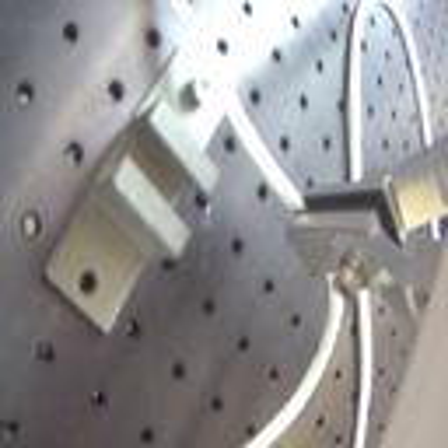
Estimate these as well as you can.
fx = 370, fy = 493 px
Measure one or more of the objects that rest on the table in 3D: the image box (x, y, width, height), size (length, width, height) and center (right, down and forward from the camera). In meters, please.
- metal bracket: [46, 49, 178, 283], [0.090, 0.031, 0.029], [-0.025, -0.013, 0.131] m

